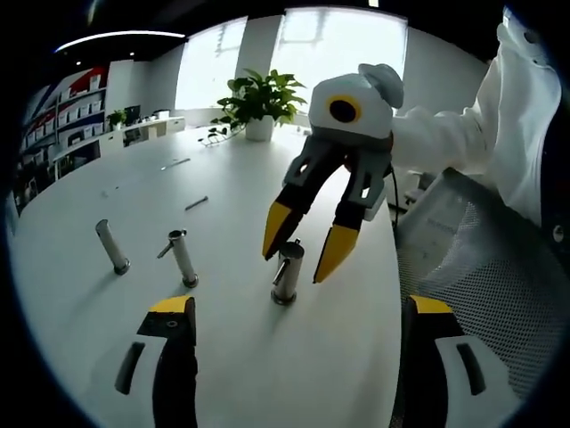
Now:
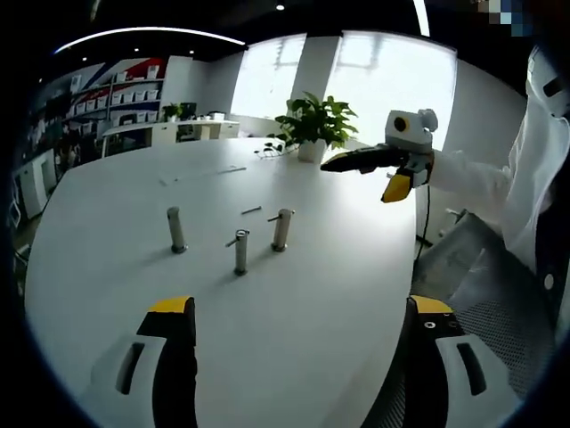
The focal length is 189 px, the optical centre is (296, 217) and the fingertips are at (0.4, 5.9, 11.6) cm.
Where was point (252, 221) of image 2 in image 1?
[198, 216]
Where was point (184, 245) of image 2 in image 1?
[126, 263]
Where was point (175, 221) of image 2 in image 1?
[106, 237]
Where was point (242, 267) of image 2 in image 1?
[190, 276]
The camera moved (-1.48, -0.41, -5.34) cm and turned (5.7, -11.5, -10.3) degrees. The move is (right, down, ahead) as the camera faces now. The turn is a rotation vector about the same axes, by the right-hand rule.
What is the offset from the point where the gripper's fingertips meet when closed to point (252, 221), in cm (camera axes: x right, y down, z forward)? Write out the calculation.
Same point in image 1: (198, 216)
Lens distortion: too large to triangulate
Depth by eye ≈ 34.7 cm
Right of the camera ≈ -8.3 cm
Down from the camera ≈ 0.8 cm
Offset = (right, down, depth) − fingertips = (-8.3, 0.8, 34.7) − (0.4, 5.9, 11.6) = (-8.7, -5.1, 23.1) cm
Is that point where the fingertips would close? no
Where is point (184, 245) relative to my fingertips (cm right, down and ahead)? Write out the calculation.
Same point in image 1: (126, 263)
Lens distortion: too large to triangulate
Depth by eye ≈ 24.0 cm
Right of the camera ≈ -16.5 cm
Down from the camera ≈ 4.1 cm
Offset = (right, down, depth) − fingertips = (-16.5, 4.1, 24.0) − (0.4, 5.9, 11.6) = (-16.9, -1.8, 12.4) cm
Is that point where the fingertips would close? no
